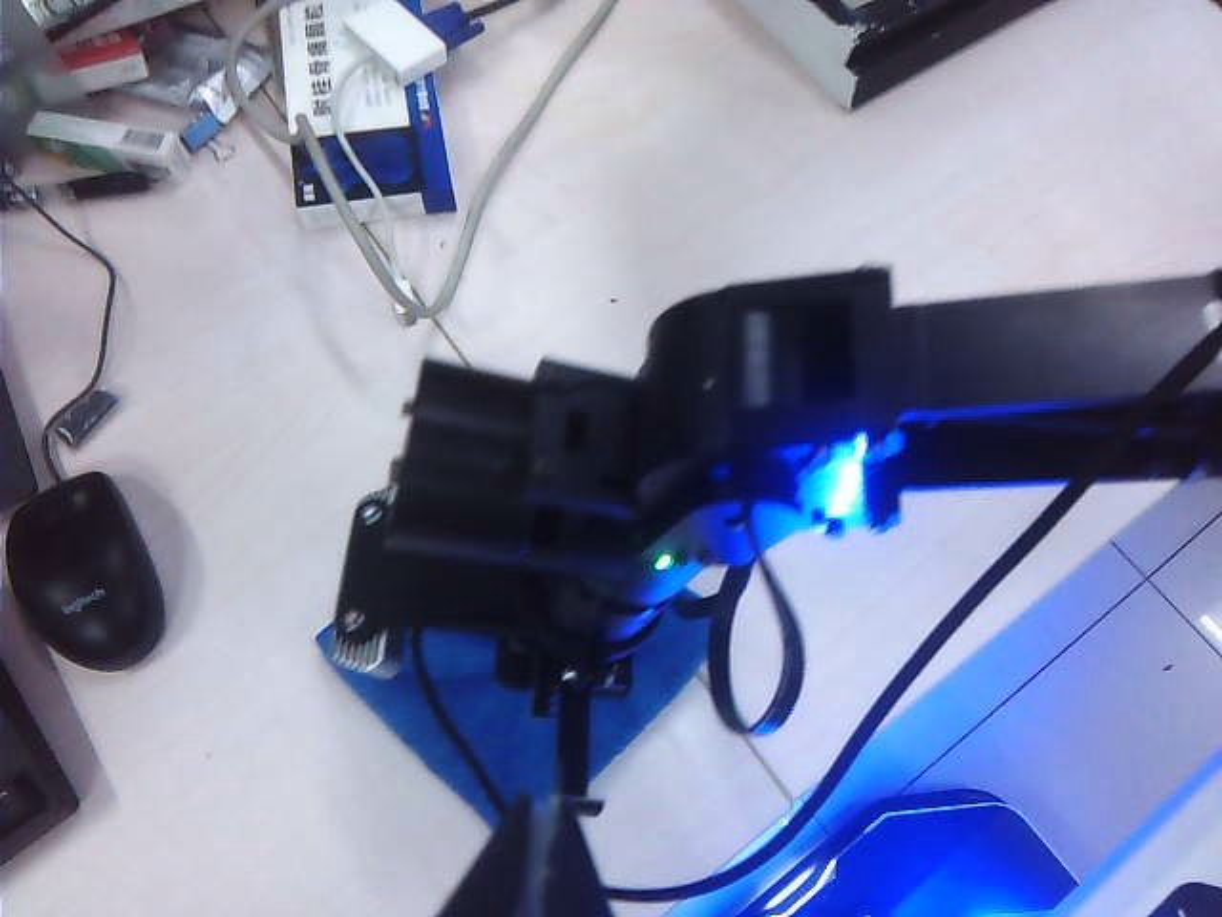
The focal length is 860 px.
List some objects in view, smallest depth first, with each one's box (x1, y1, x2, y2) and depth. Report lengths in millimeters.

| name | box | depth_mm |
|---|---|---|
| black keyboard | [0, 665, 78, 865] | 400 |
| black computer mouse | [6, 472, 164, 671] | 434 |
| black keyboard | [0, 373, 36, 512] | 479 |
| grey cable | [225, 0, 424, 317] | 492 |
| black pen | [0, 170, 153, 210] | 563 |
| blue and white box | [279, 0, 456, 227] | 563 |
| red and white box | [59, 31, 149, 94] | 564 |
| white power adapter | [344, 0, 447, 86] | 575 |
| grey cable | [424, 0, 619, 317] | 586 |

